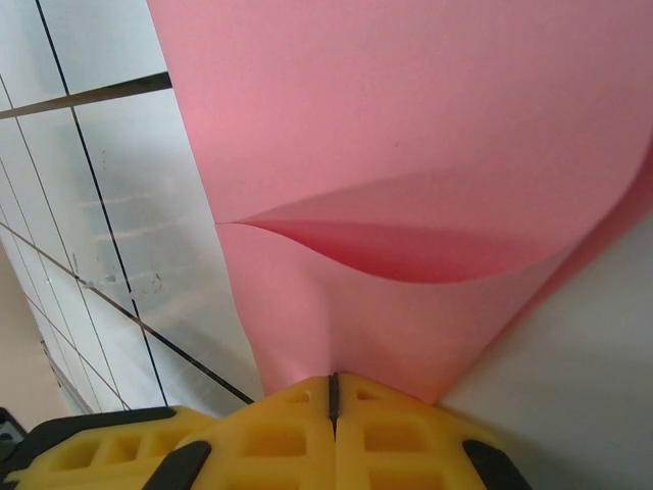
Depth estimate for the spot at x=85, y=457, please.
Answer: 109 mm
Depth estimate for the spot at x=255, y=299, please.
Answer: 108 mm
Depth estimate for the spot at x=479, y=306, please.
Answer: 62 mm
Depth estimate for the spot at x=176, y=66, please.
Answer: 96 mm
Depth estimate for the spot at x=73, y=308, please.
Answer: 302 mm
